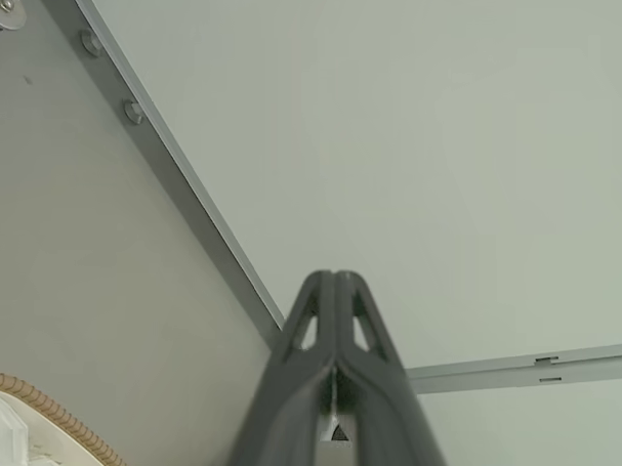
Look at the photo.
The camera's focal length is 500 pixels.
The camera depth at point 428,253 is 0.71 m.
The 3D distance between point 585,41 and point 119,330 comes to 0.62 m.
The camera depth at point 585,41 is 0.51 m.
The range from the camera to point 111,383 is 0.60 m.
Looking through the camera, point 119,330 is about 0.63 m away.
